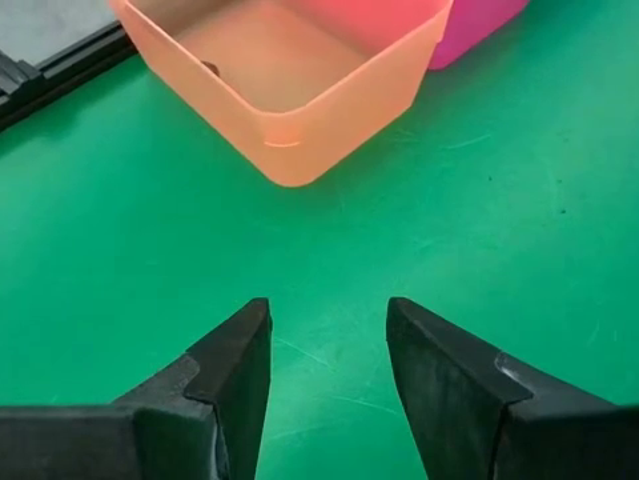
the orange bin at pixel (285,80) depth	30.0 cm
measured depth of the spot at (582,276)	22.4 cm
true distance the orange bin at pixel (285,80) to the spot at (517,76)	15.5 cm
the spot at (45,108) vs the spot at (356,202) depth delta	4.9 cm
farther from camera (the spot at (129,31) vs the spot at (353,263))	The spot at (129,31)
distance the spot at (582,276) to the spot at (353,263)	11.4 cm
